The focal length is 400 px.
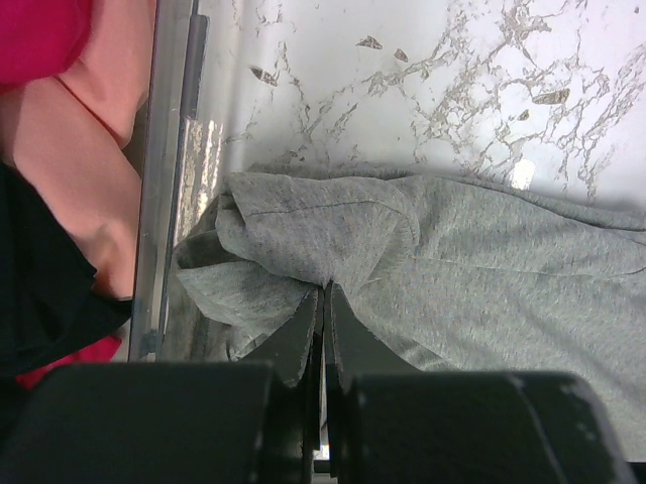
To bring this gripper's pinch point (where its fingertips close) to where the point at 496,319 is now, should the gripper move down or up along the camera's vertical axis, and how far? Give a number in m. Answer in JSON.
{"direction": "down", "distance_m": 0.034}

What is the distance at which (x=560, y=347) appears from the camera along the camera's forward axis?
0.290 meters

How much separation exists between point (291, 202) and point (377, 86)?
0.347ft

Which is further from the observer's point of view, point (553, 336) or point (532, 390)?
point (553, 336)

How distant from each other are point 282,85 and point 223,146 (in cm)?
4.9

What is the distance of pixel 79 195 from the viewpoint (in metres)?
0.171

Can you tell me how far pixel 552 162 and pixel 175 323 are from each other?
26.8 centimetres

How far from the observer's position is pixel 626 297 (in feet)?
0.918

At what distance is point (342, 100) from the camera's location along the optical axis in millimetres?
236

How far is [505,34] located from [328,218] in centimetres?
16.9

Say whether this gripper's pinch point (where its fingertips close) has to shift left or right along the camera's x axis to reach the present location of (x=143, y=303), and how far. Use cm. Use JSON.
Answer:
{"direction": "left", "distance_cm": 9.2}

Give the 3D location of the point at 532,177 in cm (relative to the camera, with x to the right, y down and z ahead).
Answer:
(14.1, -4.5, 27.0)

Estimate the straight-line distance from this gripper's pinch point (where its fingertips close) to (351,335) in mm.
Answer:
56

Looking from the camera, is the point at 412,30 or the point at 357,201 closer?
the point at 357,201

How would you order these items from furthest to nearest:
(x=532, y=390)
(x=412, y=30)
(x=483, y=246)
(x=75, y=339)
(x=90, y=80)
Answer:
(x=483, y=246) > (x=412, y=30) > (x=75, y=339) > (x=90, y=80) > (x=532, y=390)

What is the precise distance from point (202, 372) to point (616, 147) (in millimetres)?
329

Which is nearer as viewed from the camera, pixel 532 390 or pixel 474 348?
pixel 532 390

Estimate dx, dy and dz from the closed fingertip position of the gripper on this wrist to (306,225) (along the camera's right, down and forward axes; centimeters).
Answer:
(-0.8, -2.7, 2.4)

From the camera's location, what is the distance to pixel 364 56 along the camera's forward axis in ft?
0.755

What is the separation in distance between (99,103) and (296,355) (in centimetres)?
15.9

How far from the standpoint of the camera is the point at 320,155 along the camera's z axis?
0.244 meters

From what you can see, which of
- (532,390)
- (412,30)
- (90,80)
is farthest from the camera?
(412,30)

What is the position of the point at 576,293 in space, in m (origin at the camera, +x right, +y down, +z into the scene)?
(0.173, 0.035, 0.272)

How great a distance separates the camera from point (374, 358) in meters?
0.081

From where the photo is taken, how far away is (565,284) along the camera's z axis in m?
0.269

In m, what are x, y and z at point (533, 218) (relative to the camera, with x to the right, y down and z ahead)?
(0.132, -0.016, 0.253)

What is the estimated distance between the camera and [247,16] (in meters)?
0.215
